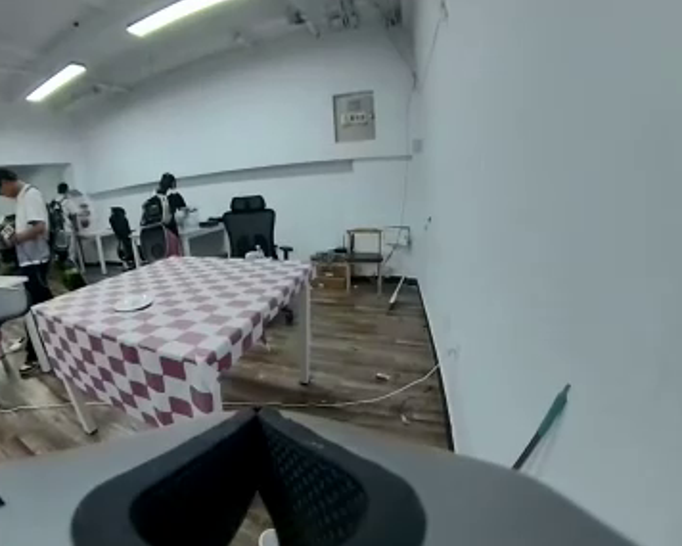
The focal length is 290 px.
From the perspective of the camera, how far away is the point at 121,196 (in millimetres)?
3808

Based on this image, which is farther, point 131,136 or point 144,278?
point 131,136

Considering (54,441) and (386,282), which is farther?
(386,282)

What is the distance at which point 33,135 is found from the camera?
271.6 centimetres

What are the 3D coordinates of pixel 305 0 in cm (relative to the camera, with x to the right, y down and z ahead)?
(-18.1, -276.8, 231.3)

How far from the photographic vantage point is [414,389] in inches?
66.85

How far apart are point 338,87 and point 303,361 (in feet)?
9.857

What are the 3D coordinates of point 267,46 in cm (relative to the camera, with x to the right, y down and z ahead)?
(-75.4, -281.3, 296.0)

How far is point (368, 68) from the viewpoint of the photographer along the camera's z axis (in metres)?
2.949

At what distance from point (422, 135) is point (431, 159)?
0.615m

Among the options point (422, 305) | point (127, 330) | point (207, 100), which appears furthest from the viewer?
point (207, 100)

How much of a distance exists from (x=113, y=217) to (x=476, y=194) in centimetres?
426.1

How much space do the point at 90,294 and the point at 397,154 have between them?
10.405 feet

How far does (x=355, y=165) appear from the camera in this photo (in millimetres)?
3311

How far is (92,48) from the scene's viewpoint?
2.098 m

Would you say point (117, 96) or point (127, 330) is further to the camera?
point (117, 96)

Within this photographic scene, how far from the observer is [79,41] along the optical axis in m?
1.895

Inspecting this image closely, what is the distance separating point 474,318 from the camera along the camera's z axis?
4.191 ft

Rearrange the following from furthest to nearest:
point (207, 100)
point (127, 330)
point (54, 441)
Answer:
point (207, 100) > point (54, 441) > point (127, 330)

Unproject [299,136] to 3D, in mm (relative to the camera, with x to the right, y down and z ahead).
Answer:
(-436, -1634, 3266)

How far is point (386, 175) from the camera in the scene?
3.293 m

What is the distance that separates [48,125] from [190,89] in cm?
283.7

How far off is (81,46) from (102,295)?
141.55 inches
